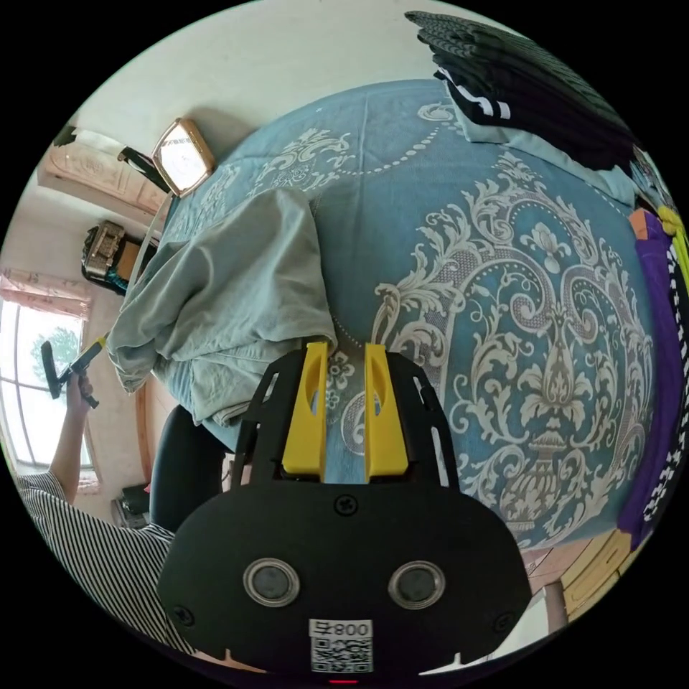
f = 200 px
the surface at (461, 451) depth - 135 mm.
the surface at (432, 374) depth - 156 mm.
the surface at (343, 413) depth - 181 mm.
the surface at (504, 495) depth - 112 mm.
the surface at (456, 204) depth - 159 mm.
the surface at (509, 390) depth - 128 mm.
